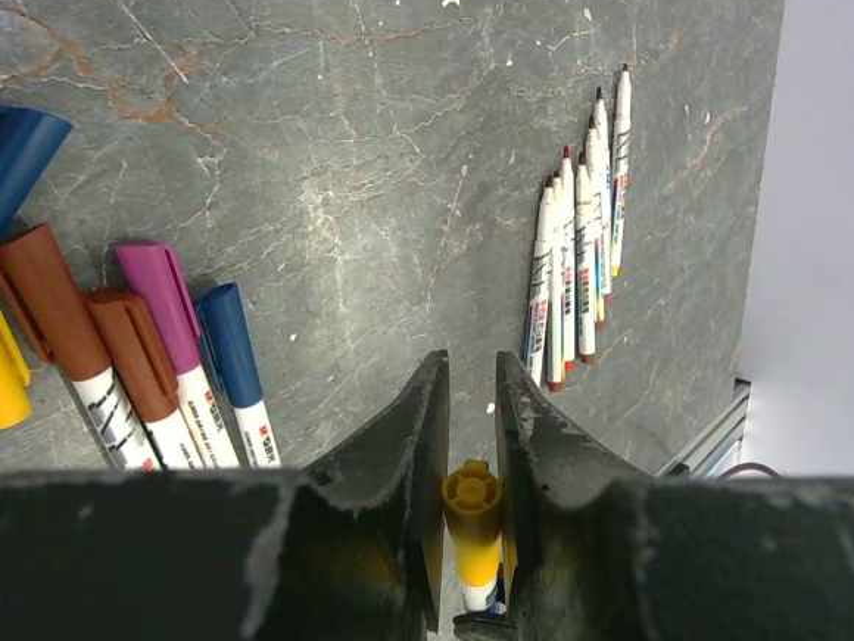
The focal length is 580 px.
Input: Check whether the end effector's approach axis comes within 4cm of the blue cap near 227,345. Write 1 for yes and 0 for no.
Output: 0
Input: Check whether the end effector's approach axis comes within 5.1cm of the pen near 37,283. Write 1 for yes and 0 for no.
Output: 0
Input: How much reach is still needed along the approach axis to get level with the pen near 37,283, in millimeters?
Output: I'd say 11mm.
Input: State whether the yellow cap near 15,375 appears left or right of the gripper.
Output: Going by the photo, left.
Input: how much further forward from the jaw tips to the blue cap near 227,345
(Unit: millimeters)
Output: Estimated 22mm.
